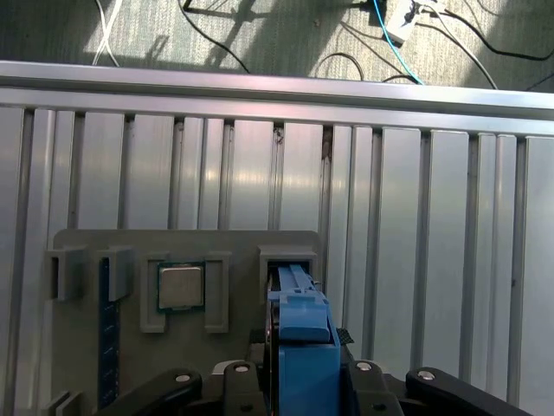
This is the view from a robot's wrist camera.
<question>please estimate depth for the disk at (302, 323)
Use cm. Roughly is fine. Number only.</question>
<answer>12</answer>
<question>How far is the disk at (302, 323) to the spot at (146, 85), in cm? Roughly is fine. Number only.</question>
<answer>24</answer>
<question>How much distance separates the camera from the spot at (65, 94), in cm? Roughly is fine. Number only.</question>
<answer>27</answer>
<question>If you stretched a string from the spot at (139, 49) straight to the spot at (65, 94), how long would it be, in cm? Roughly is fine. Number only.</question>
<answer>99</answer>
